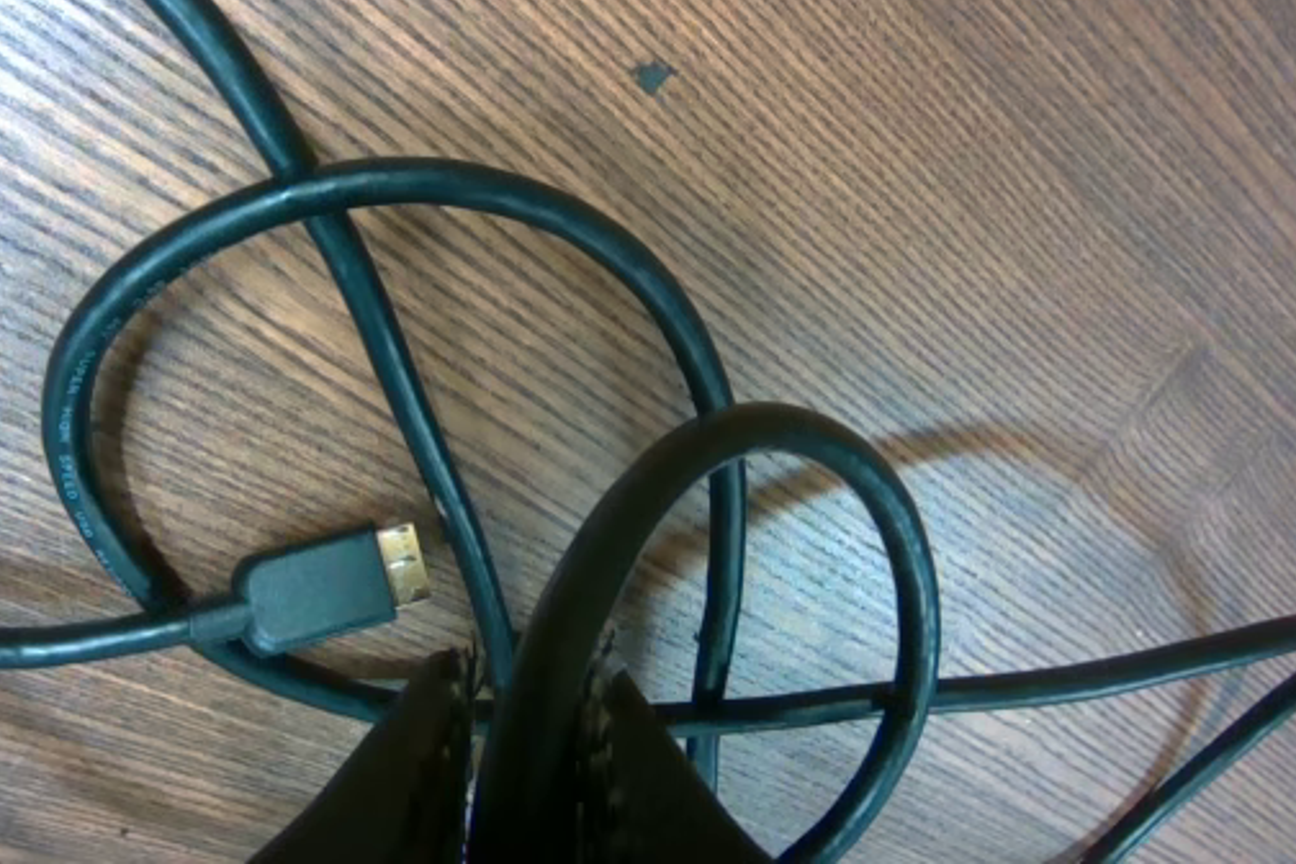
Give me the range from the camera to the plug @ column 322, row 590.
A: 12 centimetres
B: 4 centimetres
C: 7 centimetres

A

